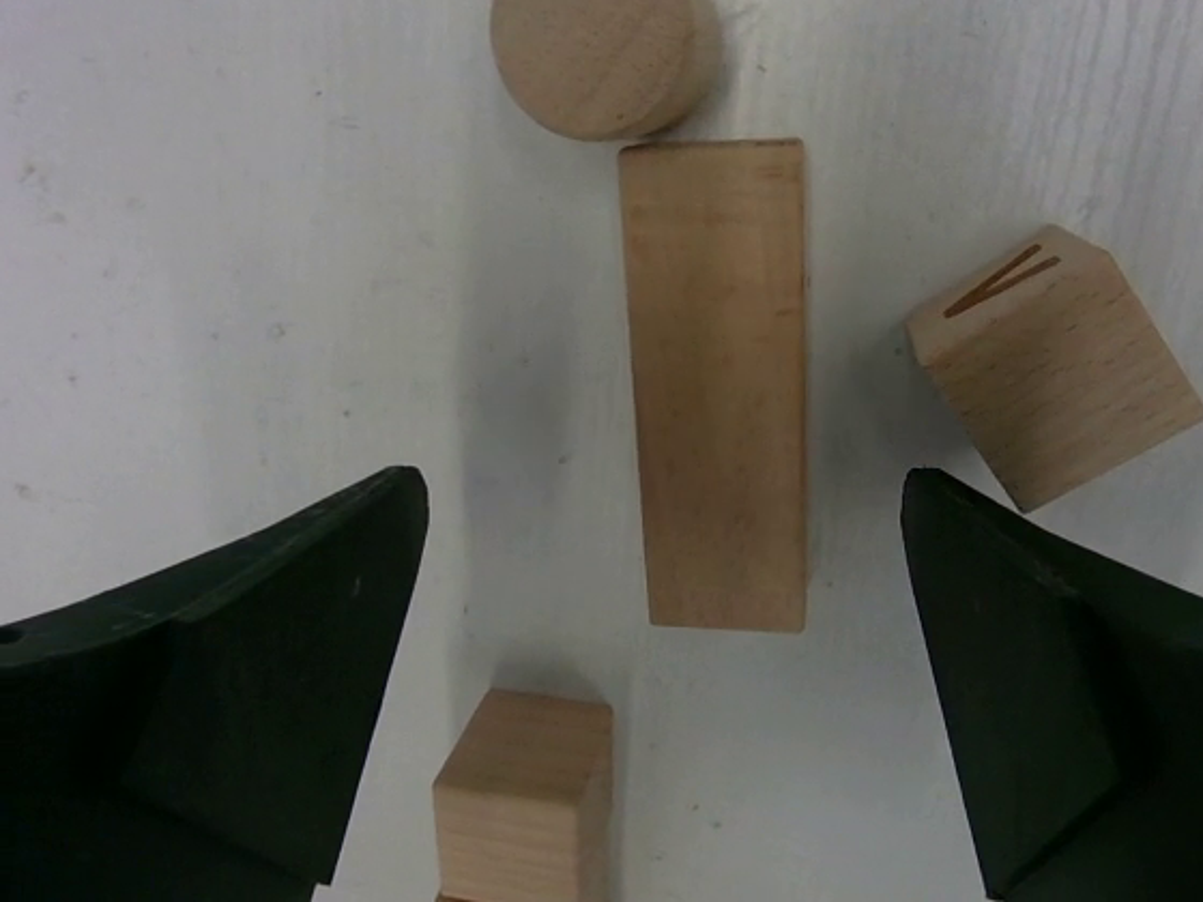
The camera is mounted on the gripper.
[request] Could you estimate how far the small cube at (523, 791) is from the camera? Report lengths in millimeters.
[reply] Estimated at 161 mm.
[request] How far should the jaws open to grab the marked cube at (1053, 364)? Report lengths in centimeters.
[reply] About 3.2 cm, judging by the image.
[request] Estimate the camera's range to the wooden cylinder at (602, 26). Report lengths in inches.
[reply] That's 4.7 in.
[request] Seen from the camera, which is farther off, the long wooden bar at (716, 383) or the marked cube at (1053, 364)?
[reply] The long wooden bar is the farther one.
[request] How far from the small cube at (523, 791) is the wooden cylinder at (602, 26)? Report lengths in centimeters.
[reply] It comes to 13.8 cm.
